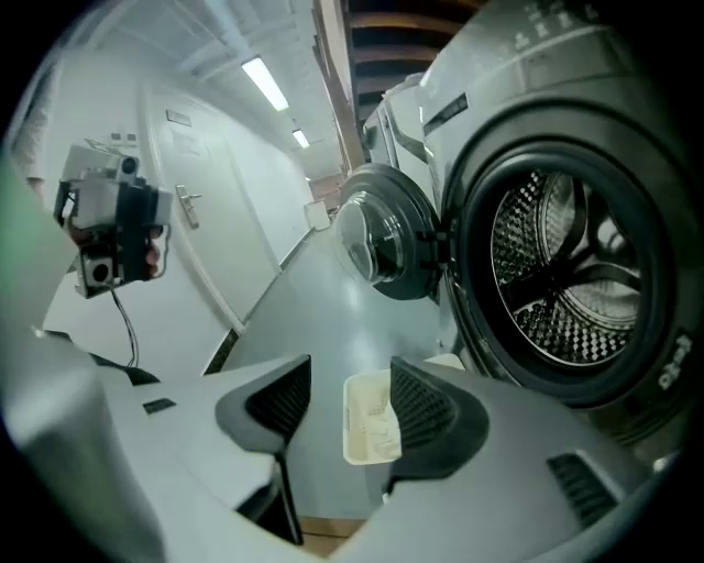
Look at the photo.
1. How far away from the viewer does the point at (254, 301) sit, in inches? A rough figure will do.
About 54 in.
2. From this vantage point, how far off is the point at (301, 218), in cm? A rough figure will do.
About 345 cm.
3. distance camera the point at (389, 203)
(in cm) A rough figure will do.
About 41 cm.
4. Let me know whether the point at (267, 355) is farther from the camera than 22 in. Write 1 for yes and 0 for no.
1
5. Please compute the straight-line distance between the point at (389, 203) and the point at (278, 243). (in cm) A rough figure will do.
About 209 cm.
